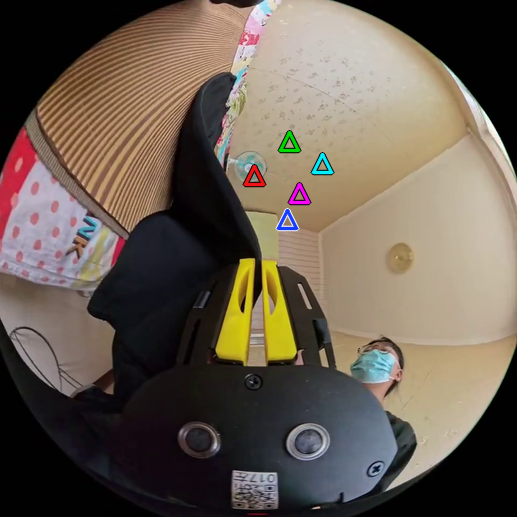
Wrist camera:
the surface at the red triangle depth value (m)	1.75
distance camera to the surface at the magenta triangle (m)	2.47
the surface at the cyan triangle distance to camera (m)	1.75
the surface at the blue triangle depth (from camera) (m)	3.34
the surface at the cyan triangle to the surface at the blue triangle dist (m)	1.66
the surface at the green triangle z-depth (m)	1.53
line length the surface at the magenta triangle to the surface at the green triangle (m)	1.04
